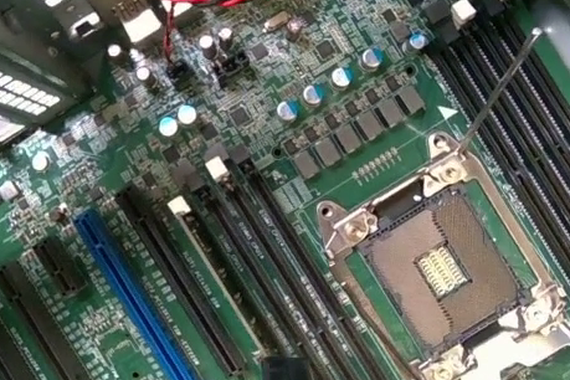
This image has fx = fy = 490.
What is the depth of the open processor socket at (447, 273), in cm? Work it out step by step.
Physical span ~ 6.4 cm
Endpoints: (395, 306), (521, 227)
Span in the image = sqrt((521 - 395)**2 + (306 - 227)**2) = 149 px
Distance = focal length * physical span / span in the image = 490 * 6.4 / 149 = 21.0 cm
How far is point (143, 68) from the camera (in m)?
0.198
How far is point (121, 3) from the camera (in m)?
0.193
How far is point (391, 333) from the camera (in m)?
0.208
